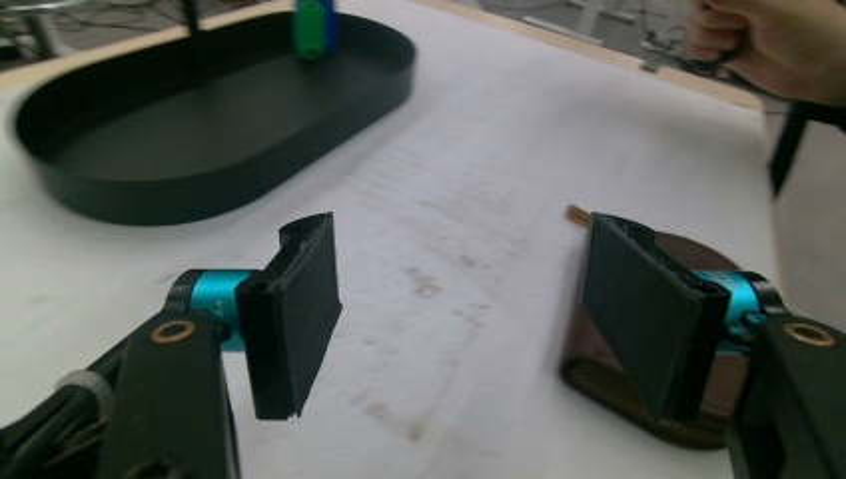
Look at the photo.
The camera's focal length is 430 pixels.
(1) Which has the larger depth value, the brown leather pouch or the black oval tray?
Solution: the black oval tray
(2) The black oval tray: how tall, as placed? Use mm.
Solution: roughly 29 millimeters
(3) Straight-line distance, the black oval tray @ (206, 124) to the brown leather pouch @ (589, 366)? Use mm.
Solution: roughly 282 millimeters
